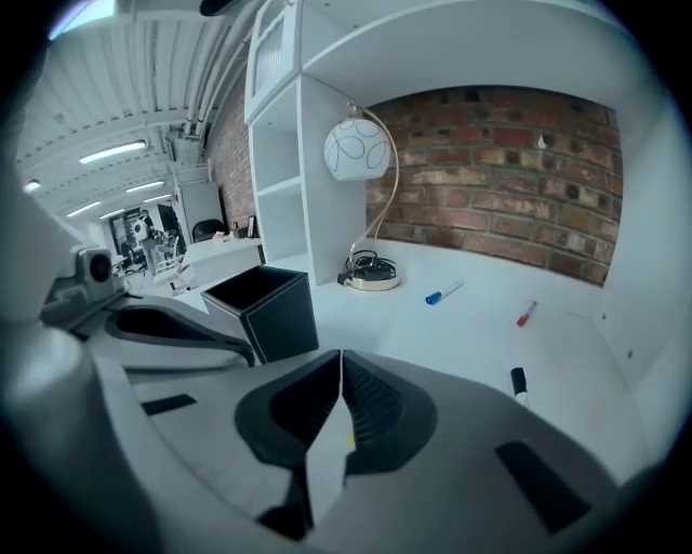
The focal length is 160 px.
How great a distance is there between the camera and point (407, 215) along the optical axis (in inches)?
19.16

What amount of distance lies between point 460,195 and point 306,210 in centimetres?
40.2

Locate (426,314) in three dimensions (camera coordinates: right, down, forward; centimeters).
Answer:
(15.0, 7.9, 27.5)

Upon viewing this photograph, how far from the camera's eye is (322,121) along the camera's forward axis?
0.955 ft

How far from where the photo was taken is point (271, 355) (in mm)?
139

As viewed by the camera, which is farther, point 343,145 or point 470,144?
point 470,144

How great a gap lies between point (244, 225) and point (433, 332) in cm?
182.8

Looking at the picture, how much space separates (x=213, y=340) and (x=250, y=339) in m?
0.05

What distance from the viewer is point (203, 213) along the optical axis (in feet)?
5.60

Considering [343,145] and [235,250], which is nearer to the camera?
[343,145]

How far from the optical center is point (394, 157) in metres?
0.44

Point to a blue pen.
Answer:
(444, 292)

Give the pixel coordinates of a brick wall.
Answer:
(508, 173)

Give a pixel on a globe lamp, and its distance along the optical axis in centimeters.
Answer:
[358, 148], 23.7 centimeters

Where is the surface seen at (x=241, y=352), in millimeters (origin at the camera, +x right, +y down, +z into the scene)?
(-54, 43, 73)

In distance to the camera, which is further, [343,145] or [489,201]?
[489,201]

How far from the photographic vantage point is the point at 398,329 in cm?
24.6

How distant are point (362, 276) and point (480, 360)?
0.852 feet

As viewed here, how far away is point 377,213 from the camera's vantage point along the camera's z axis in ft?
1.81

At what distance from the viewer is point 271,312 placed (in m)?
0.14
